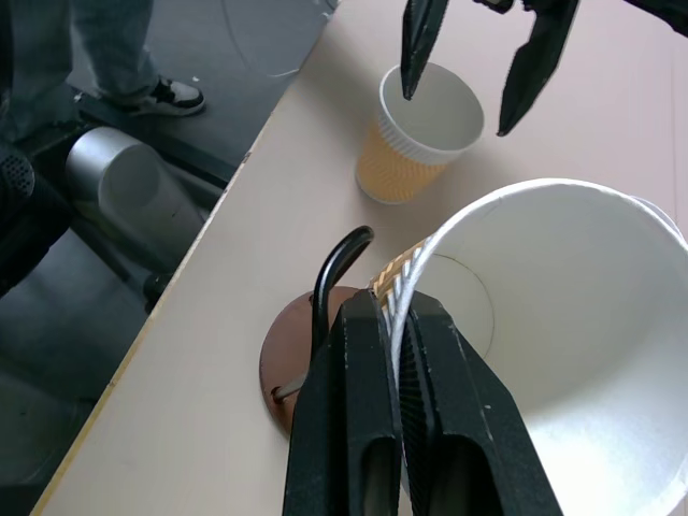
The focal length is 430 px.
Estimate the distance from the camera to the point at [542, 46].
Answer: 20.2 cm
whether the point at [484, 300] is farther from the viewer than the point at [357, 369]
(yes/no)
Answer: yes
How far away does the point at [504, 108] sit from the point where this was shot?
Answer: 21.9 cm
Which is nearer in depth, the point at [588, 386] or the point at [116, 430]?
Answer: the point at [588, 386]
